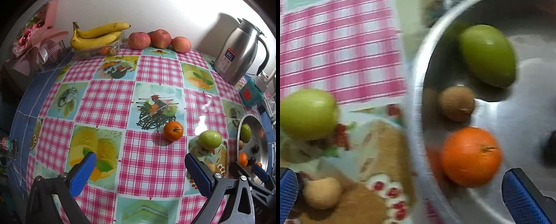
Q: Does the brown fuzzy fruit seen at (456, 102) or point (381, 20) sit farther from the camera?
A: Point (381, 20)
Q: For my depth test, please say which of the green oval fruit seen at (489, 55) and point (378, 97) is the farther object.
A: Point (378, 97)
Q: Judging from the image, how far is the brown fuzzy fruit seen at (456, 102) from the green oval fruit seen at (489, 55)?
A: 4.2 centimeters
